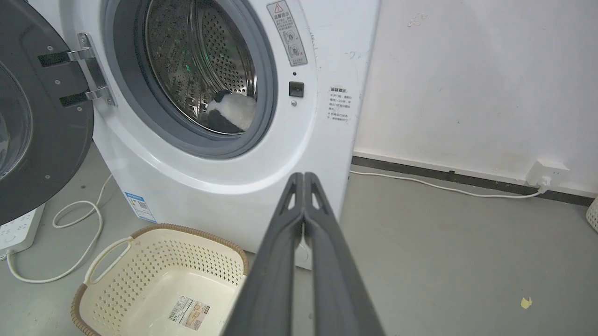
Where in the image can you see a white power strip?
(18, 228)

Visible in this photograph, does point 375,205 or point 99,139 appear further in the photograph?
point 375,205

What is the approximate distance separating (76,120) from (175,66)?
0.229 m

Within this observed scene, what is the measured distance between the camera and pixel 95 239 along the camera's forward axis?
2.235ft

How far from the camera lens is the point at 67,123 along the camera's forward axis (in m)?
0.424

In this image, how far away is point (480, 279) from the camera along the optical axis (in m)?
0.587

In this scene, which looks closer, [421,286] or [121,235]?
[421,286]

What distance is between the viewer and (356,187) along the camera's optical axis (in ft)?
2.896

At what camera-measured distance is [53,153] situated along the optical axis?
42.7 cm

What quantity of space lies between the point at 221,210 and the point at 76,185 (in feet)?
2.565

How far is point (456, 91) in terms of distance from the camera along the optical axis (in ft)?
2.377

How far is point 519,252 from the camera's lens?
0.645m

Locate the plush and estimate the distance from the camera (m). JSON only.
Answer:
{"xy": [231, 111], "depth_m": 0.581}

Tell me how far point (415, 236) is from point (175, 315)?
68.5cm

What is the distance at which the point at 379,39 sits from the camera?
2.351 ft

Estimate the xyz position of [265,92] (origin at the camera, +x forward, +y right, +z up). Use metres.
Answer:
(0.357, -0.050, 0.115)

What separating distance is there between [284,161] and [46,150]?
18.00 inches

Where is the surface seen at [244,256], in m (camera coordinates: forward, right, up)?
(0.474, -0.111, -0.190)

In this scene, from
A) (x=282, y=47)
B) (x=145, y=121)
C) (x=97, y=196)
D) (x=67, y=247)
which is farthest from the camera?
(x=97, y=196)
